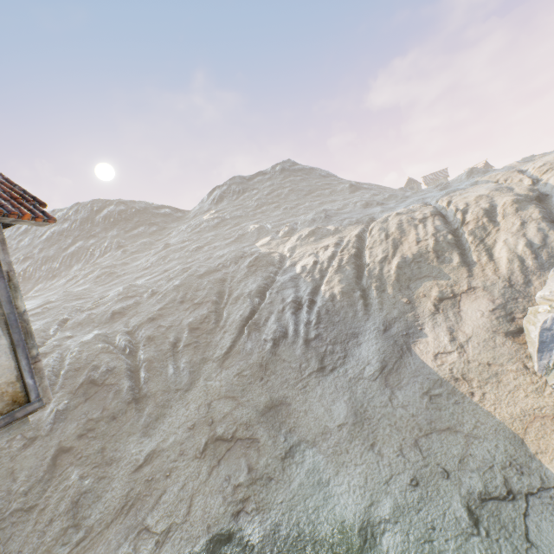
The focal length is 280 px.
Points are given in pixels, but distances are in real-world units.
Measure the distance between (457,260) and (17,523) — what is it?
33584mm

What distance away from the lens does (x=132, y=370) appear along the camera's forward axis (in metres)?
24.3

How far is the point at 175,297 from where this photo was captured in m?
36.2

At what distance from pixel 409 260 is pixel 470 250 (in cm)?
489

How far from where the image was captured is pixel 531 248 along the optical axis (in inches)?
790

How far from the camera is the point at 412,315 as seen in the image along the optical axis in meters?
21.0

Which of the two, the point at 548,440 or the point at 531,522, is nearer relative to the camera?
the point at 531,522

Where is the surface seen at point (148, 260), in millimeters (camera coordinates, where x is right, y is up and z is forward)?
(-28757, 3776, 61969)

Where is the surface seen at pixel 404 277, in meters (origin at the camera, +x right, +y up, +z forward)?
(11.47, -0.04, 24.89)

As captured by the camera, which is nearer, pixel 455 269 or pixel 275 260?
pixel 455 269

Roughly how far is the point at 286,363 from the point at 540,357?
578 inches

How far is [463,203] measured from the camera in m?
30.9

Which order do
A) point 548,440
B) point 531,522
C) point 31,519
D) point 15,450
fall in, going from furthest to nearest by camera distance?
point 15,450, point 31,519, point 548,440, point 531,522

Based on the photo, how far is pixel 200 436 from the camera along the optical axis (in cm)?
1694

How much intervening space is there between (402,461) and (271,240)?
140 feet

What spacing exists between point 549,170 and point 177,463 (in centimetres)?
4393

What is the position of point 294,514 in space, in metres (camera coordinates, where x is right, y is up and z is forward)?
(0.75, -10.07, 11.73)

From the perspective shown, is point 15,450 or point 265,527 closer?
point 265,527

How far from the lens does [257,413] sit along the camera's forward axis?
17.8 m

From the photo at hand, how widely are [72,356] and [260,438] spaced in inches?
803

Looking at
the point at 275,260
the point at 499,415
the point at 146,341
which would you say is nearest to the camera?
the point at 499,415

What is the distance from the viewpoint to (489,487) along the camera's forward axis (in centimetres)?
1030

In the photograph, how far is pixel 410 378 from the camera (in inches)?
645
